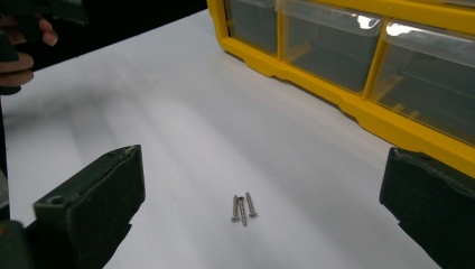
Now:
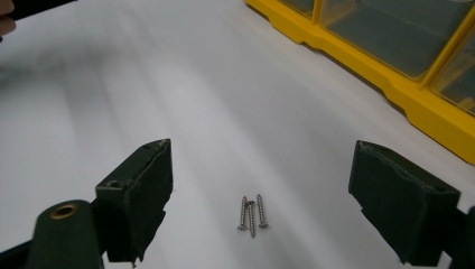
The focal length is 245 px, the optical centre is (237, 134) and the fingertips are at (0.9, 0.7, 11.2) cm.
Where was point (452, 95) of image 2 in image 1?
[386, 103]
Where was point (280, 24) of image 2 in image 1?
[254, 63]
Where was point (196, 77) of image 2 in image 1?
[186, 109]
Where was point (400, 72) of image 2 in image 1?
[347, 89]
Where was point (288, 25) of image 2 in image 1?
[260, 63]
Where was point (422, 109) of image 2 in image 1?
[368, 115]
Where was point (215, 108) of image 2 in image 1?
[205, 130]
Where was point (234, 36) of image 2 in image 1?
[216, 75]
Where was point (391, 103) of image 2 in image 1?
[345, 114]
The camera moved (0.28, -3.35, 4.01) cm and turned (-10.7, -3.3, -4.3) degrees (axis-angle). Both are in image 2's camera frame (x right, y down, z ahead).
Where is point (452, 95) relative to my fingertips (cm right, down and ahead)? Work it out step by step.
Match in image 1: (386, 103)
Lens distortion: small
With the camera's turn undone = (386, 103) rotated by (10.7, 3.3, 4.3) degrees = (416, 66)
Shift in x = 416 − 452 = -36 px
Pixels from centre = 416 − 237 = 179 px
Depth = (focal length × move right − pixels from centre × move ahead) / shift = (245 × 0.28 − 179 × 4.01) / (-36) = (68.6 − 717.79) / (-36) = -649.19 / (-36) = 18.0 cm
Right of the camera ≈ 16.0 cm
Down from the camera ≈ -2.9 cm
Offset = (right, down, depth) − fingertips = (16.0, -2.9, 18.0) − (0.9, 0.7, 11.2) = (15.1, -3.6, 6.8) cm
Would closing now pinch that exact spot? no
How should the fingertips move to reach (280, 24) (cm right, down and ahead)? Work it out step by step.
Match in image 1: (254, 63)
Lens distortion: small, but the point shifts too little to triangulate reliably
Depth ≈ 28.6 cm
Right of the camera ≈ 5.1 cm
Down from the camera ≈ -13.0 cm
Offset = (right, down, depth) − fingertips = (5.1, -13.0, 28.6) − (0.9, 0.7, 11.2) = (4.2, -13.7, 17.4) cm
Would closing now pinch that exact spot? no
